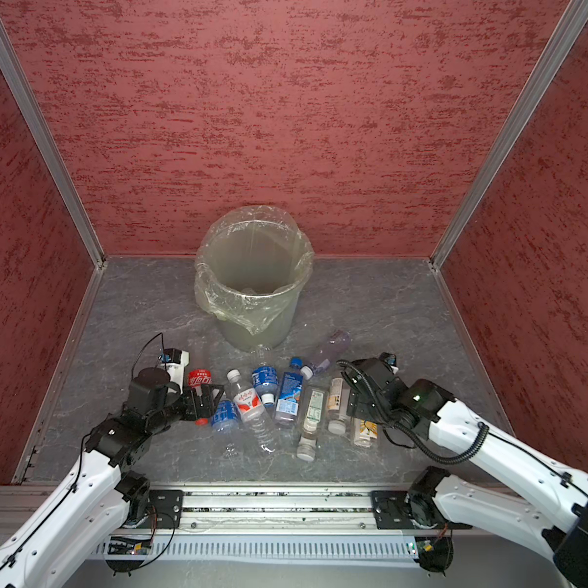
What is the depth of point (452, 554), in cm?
71.7
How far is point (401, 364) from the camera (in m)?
0.986
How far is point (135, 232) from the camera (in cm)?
119.5
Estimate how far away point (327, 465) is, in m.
0.823
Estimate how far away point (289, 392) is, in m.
0.862
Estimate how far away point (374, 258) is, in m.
1.242
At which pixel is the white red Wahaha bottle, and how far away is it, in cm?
(247, 402), 85.2 cm
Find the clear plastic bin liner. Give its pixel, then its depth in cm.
(251, 259), 100.6 cm
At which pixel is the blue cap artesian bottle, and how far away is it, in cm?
(291, 384), 87.8 cm
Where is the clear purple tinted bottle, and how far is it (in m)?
(338, 344), 1.007 m
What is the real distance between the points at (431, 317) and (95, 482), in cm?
98.5
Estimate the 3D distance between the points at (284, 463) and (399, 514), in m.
0.256
